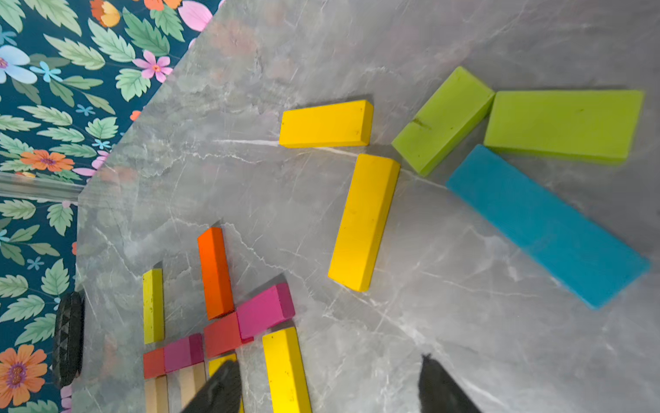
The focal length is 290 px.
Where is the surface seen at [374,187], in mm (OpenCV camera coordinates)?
(31, -12, 208)

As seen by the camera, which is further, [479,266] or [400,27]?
[400,27]

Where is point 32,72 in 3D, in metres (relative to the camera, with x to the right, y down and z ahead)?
(-0.456, -0.190, 0.427)

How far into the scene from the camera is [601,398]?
141 mm

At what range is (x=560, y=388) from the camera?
0.149 metres

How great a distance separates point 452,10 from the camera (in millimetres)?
208

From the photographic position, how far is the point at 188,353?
0.318 metres

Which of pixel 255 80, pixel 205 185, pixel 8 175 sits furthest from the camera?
pixel 8 175

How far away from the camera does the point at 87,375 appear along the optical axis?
1.732ft

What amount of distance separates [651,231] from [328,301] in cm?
18.7

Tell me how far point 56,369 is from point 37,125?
42.7 cm

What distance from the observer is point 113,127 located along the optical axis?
1.842 feet

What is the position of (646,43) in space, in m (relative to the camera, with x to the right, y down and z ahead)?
(0.154, -0.074, 0.149)

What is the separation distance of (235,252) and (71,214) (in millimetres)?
692

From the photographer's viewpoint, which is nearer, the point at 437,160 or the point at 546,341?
the point at 546,341

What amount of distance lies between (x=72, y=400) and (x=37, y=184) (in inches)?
18.10

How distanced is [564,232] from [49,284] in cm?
92.3

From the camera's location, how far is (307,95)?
0.915ft

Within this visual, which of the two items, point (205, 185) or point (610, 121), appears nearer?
point (610, 121)

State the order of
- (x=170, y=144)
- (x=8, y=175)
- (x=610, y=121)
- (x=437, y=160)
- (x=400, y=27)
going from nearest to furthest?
(x=610, y=121)
(x=437, y=160)
(x=400, y=27)
(x=170, y=144)
(x=8, y=175)

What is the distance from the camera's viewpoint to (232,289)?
30.9 cm

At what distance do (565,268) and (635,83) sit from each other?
92 millimetres

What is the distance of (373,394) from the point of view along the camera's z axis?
0.666 feet
